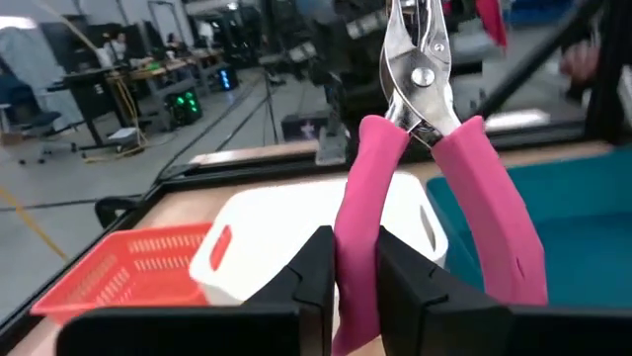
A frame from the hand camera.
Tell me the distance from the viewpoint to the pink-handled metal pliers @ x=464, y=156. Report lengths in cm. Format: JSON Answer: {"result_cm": 9.9}
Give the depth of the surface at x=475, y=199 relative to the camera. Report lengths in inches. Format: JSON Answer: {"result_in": 3.9}
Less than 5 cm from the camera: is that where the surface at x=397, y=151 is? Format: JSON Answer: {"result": false}
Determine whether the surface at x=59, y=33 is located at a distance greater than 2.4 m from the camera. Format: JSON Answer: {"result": true}
